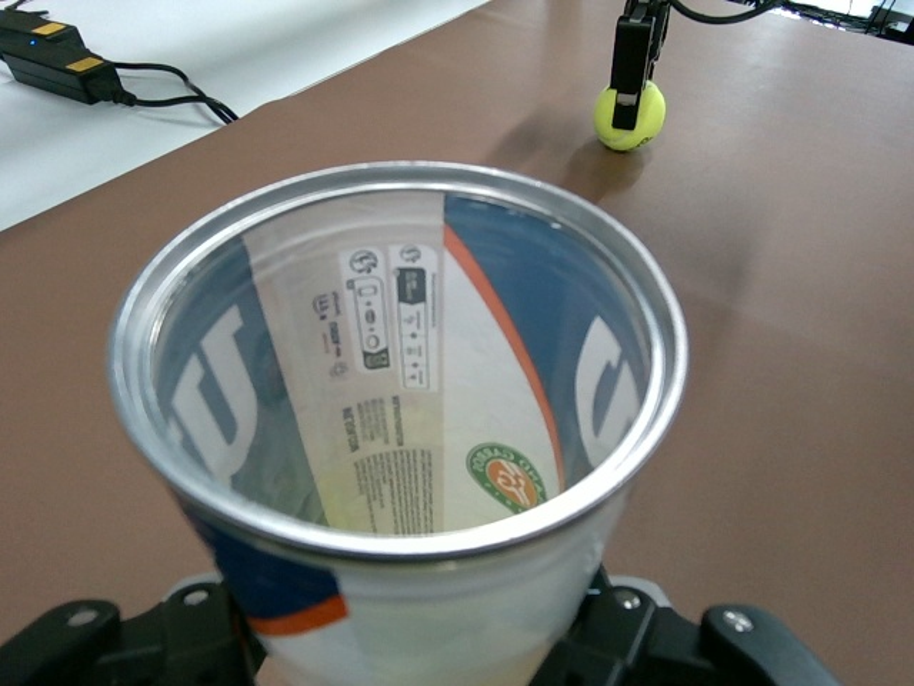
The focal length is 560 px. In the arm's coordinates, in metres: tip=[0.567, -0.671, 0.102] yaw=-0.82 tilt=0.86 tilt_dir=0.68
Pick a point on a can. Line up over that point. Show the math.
Can: at (399, 429)
Going straight down, the gripper lands at: (422, 657)
Error right in the picture ≈ -0.010 m
Error up in the picture ≈ 0.032 m
Picture right, in the arm's axes = (cos(yaw), sin(yaw)) = (cos(-0.82), sin(-0.82)) = (0.682, -0.731)
Picture up, in the arm's axes = (-sin(yaw), cos(yaw)) = (0.731, 0.682)
Move = error right × picture right + error up × picture up = -0.010 × (0.682, -0.731) + 0.032 × (0.731, 0.682) = (0.017, 0.029) m
New position = tip + move = (0.567, -0.671) + (0.017, 0.029) = (0.584, -0.642) m
Distance to move = √(0.017² + 0.029²) = 0.034 m
Lined up to begin with (within 0.02 m)? 0.034 ≥ 0.02, so no
